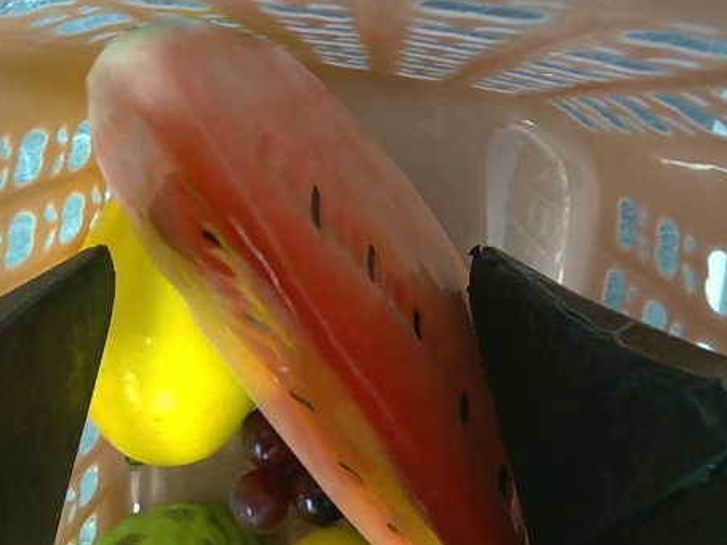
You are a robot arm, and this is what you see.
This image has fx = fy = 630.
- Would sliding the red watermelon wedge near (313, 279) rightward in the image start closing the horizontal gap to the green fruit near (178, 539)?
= no
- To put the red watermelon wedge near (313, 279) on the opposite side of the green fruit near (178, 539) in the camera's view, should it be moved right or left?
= left
